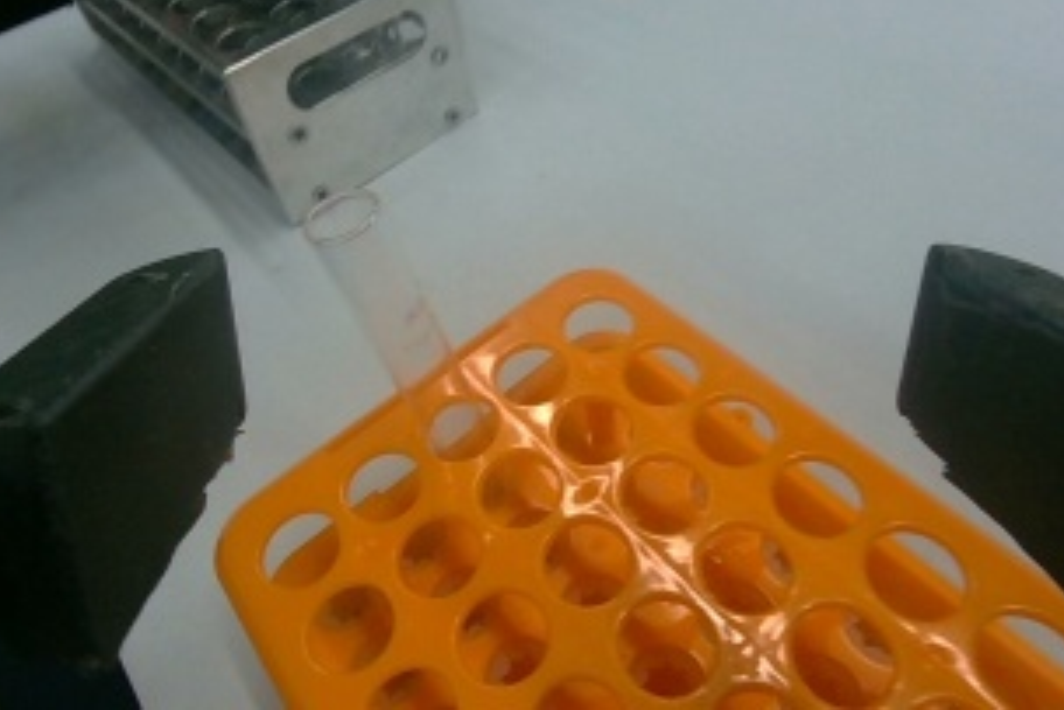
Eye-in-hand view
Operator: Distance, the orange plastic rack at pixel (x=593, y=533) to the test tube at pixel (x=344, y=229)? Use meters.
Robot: 0.083 meters
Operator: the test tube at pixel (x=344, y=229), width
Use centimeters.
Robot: 1.3 centimeters
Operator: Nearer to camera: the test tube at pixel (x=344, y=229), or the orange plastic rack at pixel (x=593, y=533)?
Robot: The test tube
